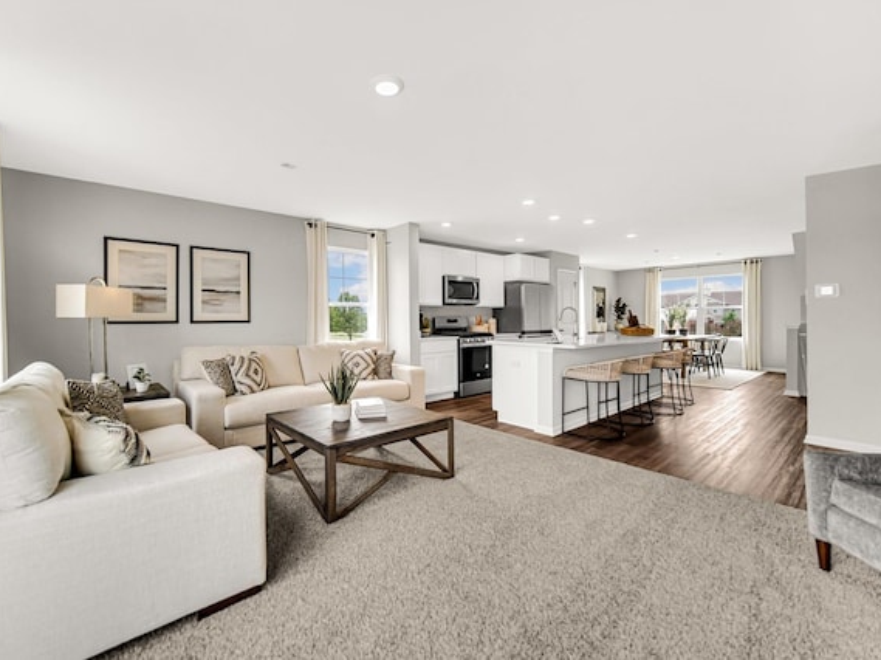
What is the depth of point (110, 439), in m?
1.642
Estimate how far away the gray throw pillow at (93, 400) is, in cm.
255.1
